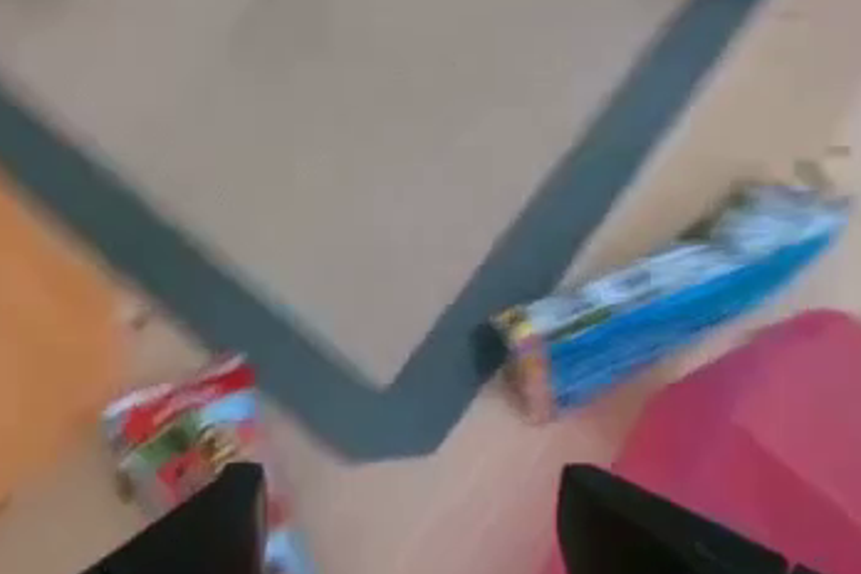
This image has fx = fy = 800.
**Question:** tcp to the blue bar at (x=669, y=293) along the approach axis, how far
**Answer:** 15.0 cm

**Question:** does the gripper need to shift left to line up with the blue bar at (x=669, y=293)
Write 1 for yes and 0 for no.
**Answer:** 0

